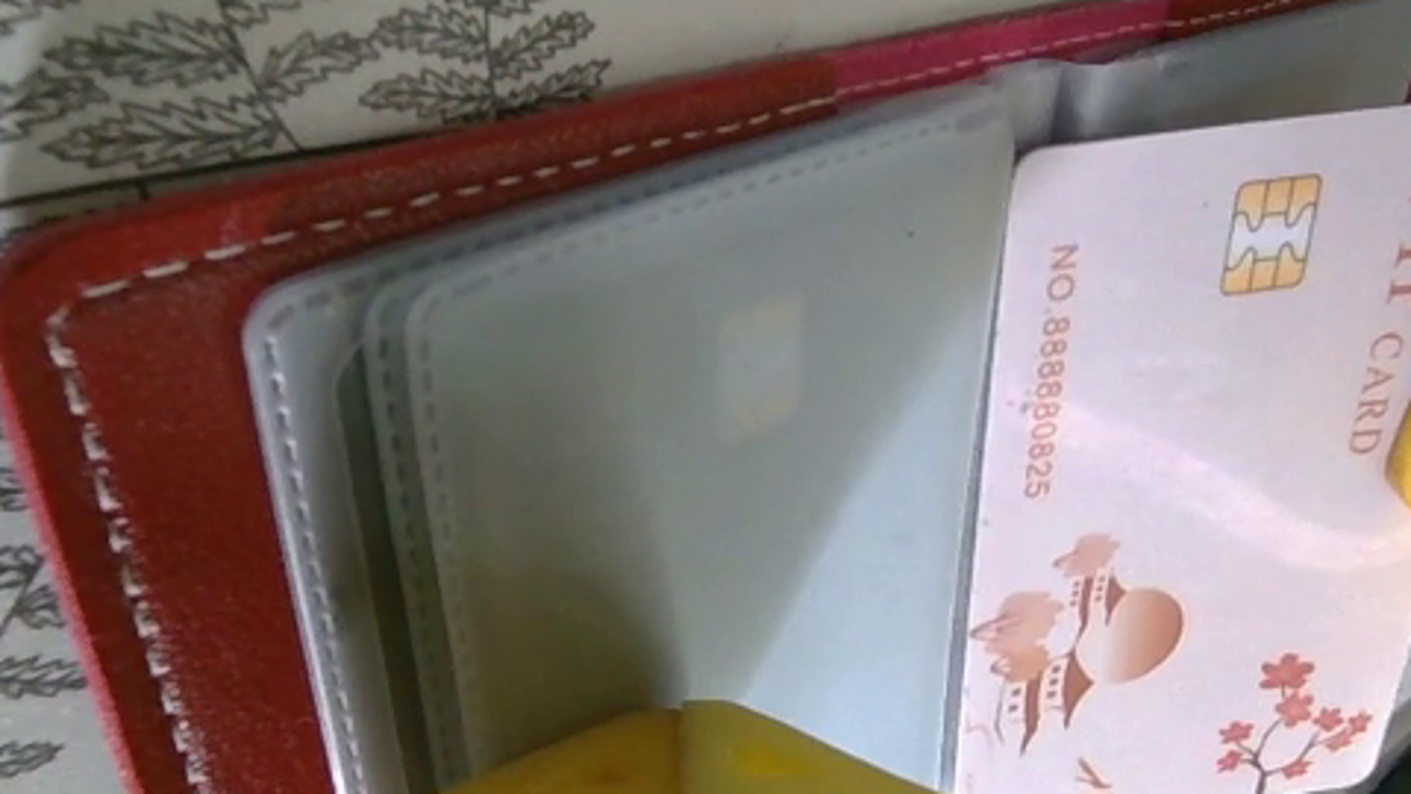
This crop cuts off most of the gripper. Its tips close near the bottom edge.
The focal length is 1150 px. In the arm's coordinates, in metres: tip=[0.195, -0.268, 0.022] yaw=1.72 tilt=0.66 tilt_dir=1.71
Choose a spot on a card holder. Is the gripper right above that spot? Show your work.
Card holder: pixel (151, 492)
Spot straight below the gripper: (608, 695)
Gap right in the image: about -0.033 m
Gap up in the image: about 0.038 m
Image right, in the arm's axes = (cos(yaw), sin(yaw)) = (cos(1.72), sin(1.72)) = (-0.149, 0.989)
Image up, in the arm's axes = (-sin(yaw), cos(yaw)) = (-0.989, -0.149)
Move = gap right * image right + gap up * image up = -0.033 * (-0.149, 0.989) + 0.038 * (-0.989, -0.149) = (-0.033, -0.038) m
Target = tip + move = (0.195, -0.268) + (-0.033, -0.038) = (0.162, -0.306) m
Distance to move = sqrt((-0.033)^2 + (-0.038)^2) = 0.050 m
Lined up (within 0.02 m)? 0.050 >= 0.02, so no
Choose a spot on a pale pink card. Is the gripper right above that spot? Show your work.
Pale pink card: pixel (1180, 492)
Spot straight below the gripper: (608, 695)
Gap right in the image: about 0.058 m
Gap up in the image: about 0.007 m
Image right, in the arm's axes = (cos(yaw), sin(yaw)) = (cos(1.72), sin(1.72)) = (-0.149, 0.989)
Image up, in the arm's axes = (-sin(yaw), cos(yaw)) = (-0.989, -0.149)
Move = gap right * image right + gap up * image up = 0.058 * (-0.149, 0.989) + 0.007 * (-0.989, -0.149) = (-0.016, 0.056) m
Target = tip + move = (0.195, -0.268) + (-0.016, 0.056) = (0.179, -0.212) m
Distance to move = sqrt((-0.016)^2 + 0.056^2) = 0.058 m
Lined up (within 0.02 m)? 0.058 >= 0.02, so no
